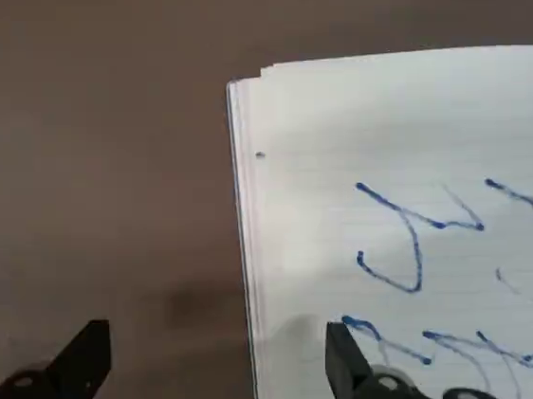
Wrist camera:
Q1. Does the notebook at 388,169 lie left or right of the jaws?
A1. The notebook at 388,169? right.

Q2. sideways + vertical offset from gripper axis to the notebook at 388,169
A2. It's 7.2 centimetres right and 6.7 centimetres up.

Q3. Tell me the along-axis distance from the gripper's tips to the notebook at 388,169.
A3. About 1.2 centimetres, forward only.

